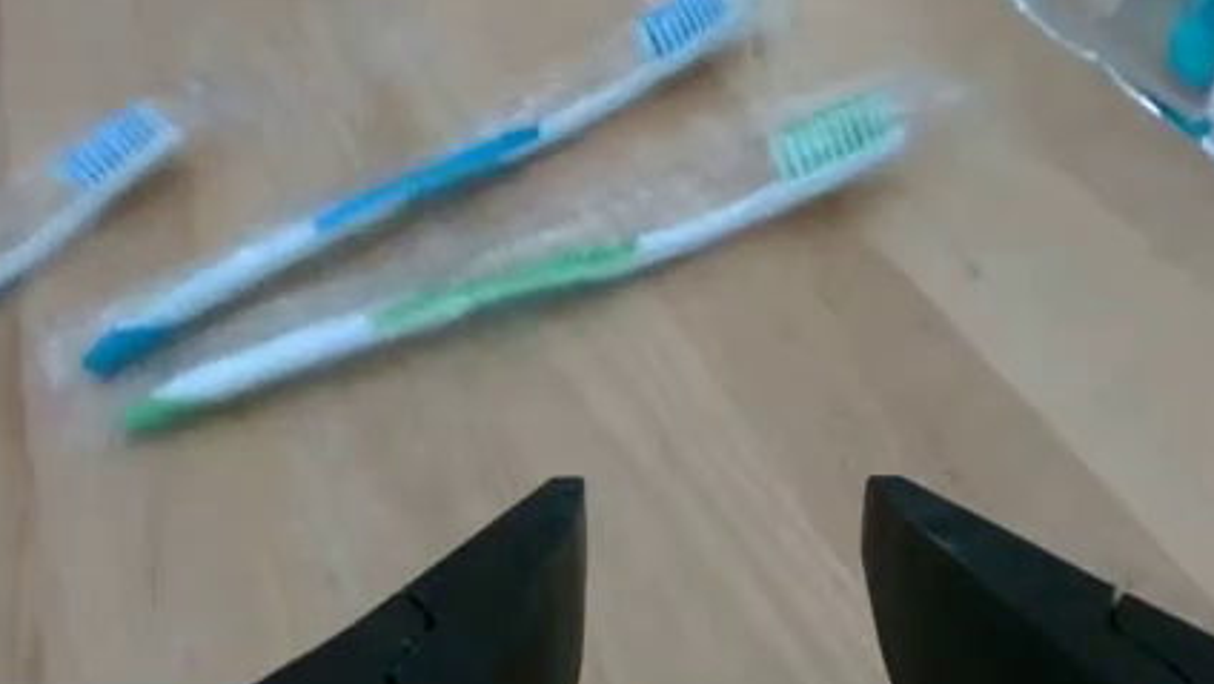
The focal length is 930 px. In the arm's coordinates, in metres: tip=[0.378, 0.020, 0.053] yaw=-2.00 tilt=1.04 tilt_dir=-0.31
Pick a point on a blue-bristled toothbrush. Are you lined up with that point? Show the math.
Blue-bristled toothbrush: pixel (702, 18)
Spot straight below the gripper: (765, 673)
Gap right in the image ≈ -0.001 m
Gap up in the image ≈ 0.164 m
Image right, in the arm's axes = (cos(yaw), sin(yaw)) = (cos(-2.00), sin(-2.00)) = (-0.416, -0.909)
Image up, in the arm's axes = (-sin(yaw), cos(yaw)) = (0.909, -0.416)
Move = gap right × image right + gap up × image up = -0.001 × (-0.416, -0.909) + 0.164 × (0.909, -0.416) = (0.149, -0.067) m
Goal = tip + move = (0.378, 0.020) + (0.149, -0.067) = (0.527, -0.047) m
Distance to move = √(0.149² + (-0.067)²) = 0.163 m
Lined up (within 0.02 m)? 0.163 ≥ 0.02, so no
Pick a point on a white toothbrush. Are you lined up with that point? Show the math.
White toothbrush: pixel (124, 150)
Spot straight below the gripper: (765, 673)
Gap right in the image ≈ -0.154 m
Gap up in the image ≈ 0.137 m
Image right, in the arm's axes = (cos(yaw), sin(yaw)) = (cos(-2.00), sin(-2.00)) = (-0.416, -0.909)
Image up, in the arm's axes = (-sin(yaw), cos(yaw)) = (0.909, -0.416)
Move = gap right × image right + gap up × image up = -0.154 × (-0.416, -0.909) + 0.137 × (0.909, -0.416) = (0.189, 0.083) m
Goal = tip + move = (0.378, 0.020) + (0.189, 0.083) = (0.567, 0.103) m
Distance to move = √(0.189² + 0.083²) = 0.206 m
Lined up (within 0.02 m)? 0.206 ≥ 0.02, so no
